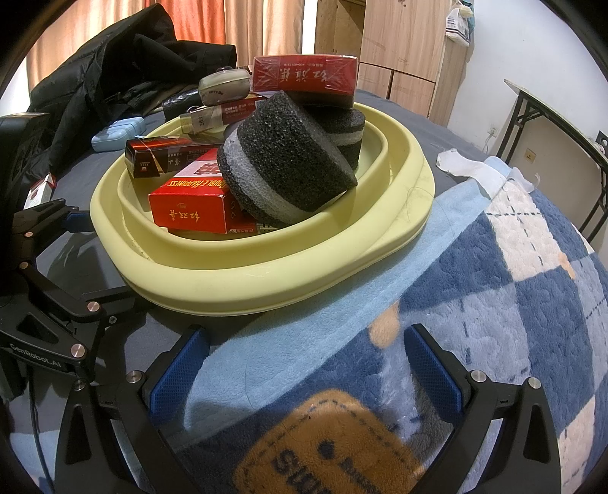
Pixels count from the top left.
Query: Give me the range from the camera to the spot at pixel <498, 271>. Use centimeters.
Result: Roughly 11.5 centimeters
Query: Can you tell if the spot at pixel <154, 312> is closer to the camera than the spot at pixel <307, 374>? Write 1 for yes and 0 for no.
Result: 0
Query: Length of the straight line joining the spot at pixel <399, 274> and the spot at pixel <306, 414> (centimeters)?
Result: Roughly 8.1 centimeters
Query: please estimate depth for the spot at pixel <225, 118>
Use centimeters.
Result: Roughly 18.1 centimeters
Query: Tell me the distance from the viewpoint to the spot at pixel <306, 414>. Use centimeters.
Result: Roughly 7.5 centimeters
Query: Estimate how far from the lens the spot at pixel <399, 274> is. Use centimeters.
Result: Roughly 11.5 centimeters
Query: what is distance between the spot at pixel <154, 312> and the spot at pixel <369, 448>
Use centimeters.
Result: Roughly 12.5 centimeters
